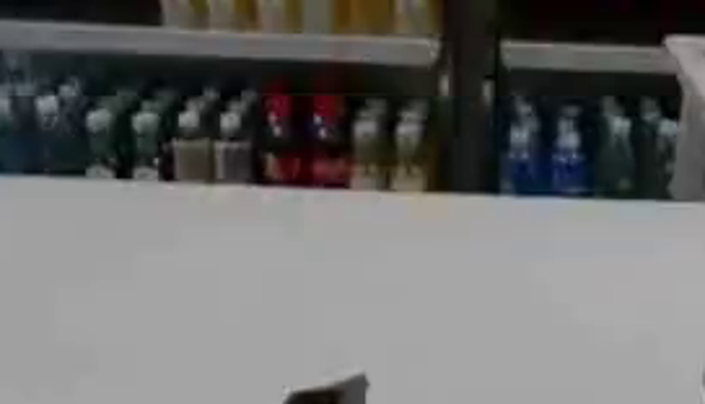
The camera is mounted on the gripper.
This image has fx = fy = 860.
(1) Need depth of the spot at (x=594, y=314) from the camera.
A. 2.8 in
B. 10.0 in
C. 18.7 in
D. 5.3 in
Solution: C
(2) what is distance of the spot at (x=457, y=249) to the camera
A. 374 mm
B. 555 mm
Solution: B
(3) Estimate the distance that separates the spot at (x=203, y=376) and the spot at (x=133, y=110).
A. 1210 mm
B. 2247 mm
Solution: A
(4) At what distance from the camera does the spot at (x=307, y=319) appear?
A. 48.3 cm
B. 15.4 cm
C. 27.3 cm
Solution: A
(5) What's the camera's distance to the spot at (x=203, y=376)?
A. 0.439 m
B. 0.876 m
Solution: A
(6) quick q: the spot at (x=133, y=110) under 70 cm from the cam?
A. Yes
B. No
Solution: B
